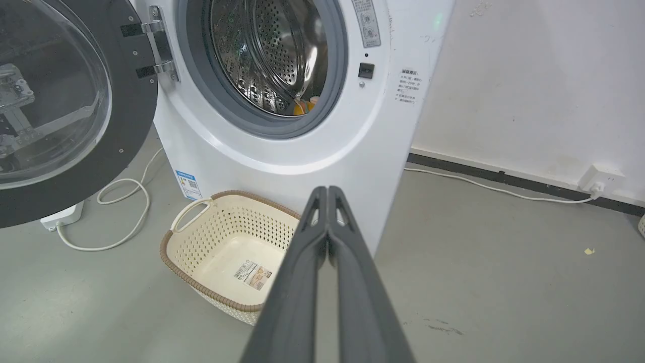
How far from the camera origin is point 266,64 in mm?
818

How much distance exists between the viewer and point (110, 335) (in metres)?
0.499

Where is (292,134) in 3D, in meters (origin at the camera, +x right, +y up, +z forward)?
(-0.061, 0.093, 0.511)

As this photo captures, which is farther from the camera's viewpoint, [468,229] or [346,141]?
[468,229]

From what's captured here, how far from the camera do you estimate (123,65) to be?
43.0cm

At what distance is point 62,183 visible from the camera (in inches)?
16.47

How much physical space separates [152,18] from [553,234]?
121.5cm

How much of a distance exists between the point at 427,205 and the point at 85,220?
3.603 ft

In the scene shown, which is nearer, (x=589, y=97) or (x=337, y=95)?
(x=337, y=95)

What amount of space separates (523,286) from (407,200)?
0.390 metres

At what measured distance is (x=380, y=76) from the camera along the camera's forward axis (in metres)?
0.382

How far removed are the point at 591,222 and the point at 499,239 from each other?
0.398 metres

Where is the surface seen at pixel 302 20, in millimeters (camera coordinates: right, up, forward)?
(-58, 470, 722)

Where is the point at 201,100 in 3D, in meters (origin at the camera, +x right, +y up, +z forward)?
(-0.265, 0.176, 0.541)

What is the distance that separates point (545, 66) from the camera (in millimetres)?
696

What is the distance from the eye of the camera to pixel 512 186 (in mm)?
925

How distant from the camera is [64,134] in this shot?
0.356 m

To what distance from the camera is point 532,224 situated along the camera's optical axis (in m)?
0.791

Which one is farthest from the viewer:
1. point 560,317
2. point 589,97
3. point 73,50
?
point 589,97

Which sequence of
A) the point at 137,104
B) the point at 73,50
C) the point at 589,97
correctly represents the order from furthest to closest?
1. the point at 589,97
2. the point at 137,104
3. the point at 73,50

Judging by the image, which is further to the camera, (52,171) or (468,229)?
(468,229)

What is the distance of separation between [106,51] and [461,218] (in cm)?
98.2

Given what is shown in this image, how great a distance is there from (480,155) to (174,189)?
111.0cm
